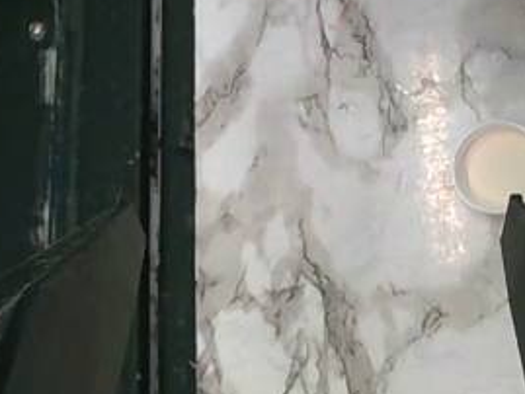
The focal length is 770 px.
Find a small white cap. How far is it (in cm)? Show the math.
Pixel: (498, 162)
Edges: (500, 121), (500, 213)
Size in pixels = 213 - 121 = 92 px
Actual size ≈ 4.0 cm
Depth = focal length × actual size / size in pixels = 770 × 4.0 / 92 = 33.5 cm
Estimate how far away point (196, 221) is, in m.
0.393
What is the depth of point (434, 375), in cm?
32.6
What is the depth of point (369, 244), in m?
0.352
